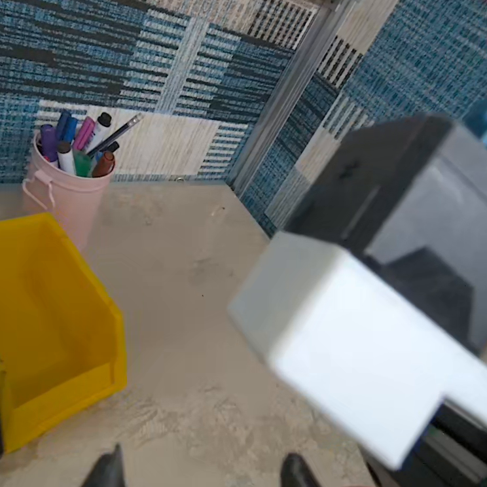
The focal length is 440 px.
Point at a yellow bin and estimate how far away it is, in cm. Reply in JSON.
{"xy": [40, 311], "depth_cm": 46.8}
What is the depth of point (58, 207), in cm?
48.8
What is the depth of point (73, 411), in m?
0.382
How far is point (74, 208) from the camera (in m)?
0.495
